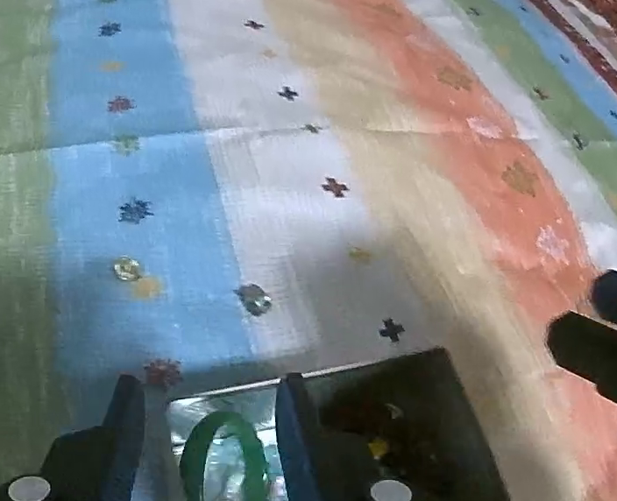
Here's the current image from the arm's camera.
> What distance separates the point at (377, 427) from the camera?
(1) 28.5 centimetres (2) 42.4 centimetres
(1) 28.5 centimetres
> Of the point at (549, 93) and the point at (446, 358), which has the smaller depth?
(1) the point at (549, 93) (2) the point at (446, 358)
(2) the point at (446, 358)
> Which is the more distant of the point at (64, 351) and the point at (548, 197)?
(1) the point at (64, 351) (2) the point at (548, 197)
(2) the point at (548, 197)
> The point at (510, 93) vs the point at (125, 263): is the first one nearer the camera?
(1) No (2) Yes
(1) No
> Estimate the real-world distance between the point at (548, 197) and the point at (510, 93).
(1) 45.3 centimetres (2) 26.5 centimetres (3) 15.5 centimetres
(3) 15.5 centimetres
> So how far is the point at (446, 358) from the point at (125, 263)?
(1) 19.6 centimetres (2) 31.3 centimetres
(1) 19.6 centimetres
